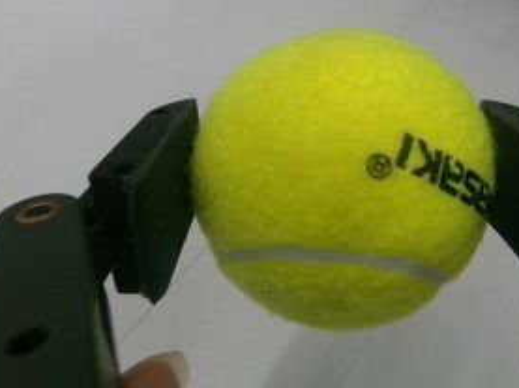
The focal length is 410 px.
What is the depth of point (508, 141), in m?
0.095
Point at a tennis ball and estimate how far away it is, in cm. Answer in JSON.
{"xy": [341, 158], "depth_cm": 7.8}
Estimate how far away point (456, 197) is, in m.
0.085
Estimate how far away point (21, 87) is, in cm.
26.5
